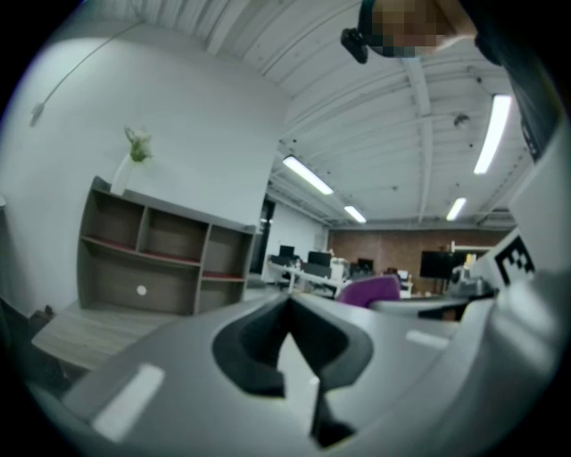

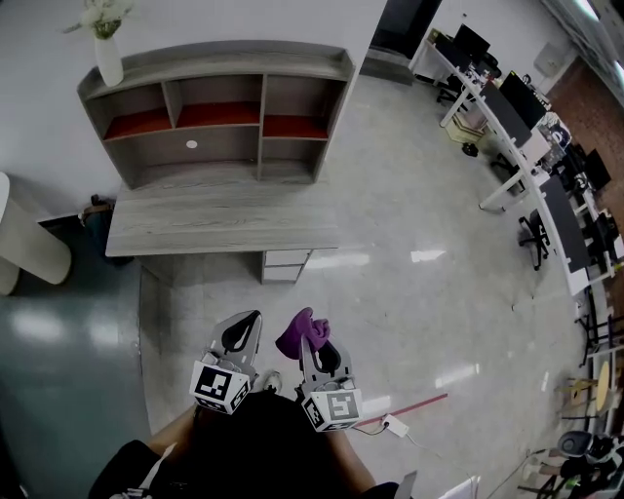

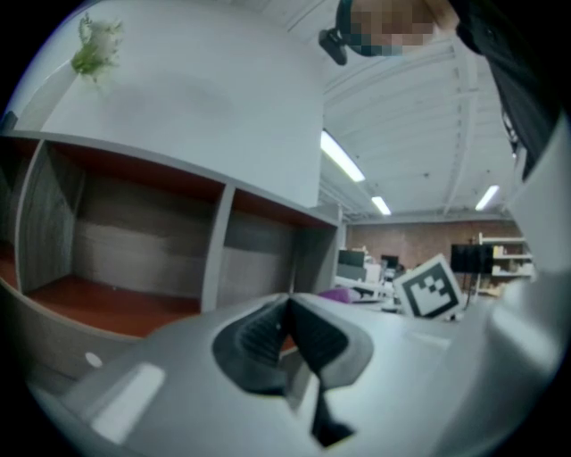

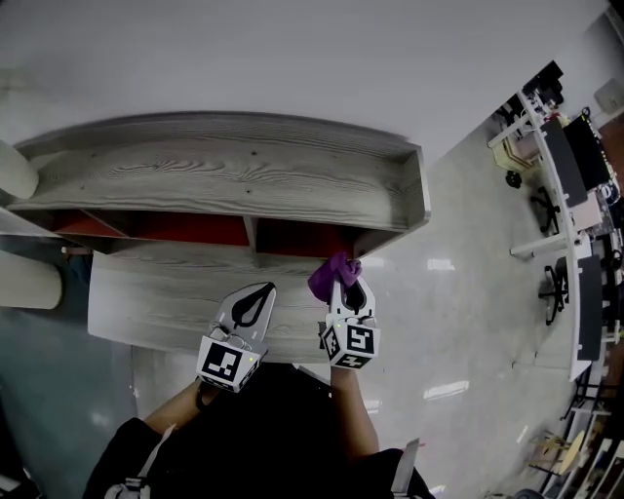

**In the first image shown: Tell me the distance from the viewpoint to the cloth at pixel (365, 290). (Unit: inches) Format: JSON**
{"answer_in": 5.0}

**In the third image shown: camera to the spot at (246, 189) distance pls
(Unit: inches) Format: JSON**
{"answer_in": 6.9}

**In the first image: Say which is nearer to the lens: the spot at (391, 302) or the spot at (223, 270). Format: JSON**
{"answer": "spot at (391, 302)"}

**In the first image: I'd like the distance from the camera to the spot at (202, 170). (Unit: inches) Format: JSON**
{"answer_in": 27.1}

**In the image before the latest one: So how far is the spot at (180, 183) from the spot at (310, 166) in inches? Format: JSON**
{"answer_in": 16.9}

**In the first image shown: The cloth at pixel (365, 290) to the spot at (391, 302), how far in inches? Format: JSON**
{"answer_in": 1.2}

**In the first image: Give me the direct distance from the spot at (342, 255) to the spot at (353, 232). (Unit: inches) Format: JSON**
{"answer_in": 40.3}

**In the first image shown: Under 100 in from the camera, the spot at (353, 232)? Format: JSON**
{"answer": false}

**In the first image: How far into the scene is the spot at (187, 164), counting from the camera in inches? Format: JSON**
{"answer_in": 24.7}

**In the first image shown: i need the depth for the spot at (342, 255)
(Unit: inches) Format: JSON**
{"answer_in": 199.3}

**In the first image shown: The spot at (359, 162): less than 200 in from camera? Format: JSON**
{"answer": true}

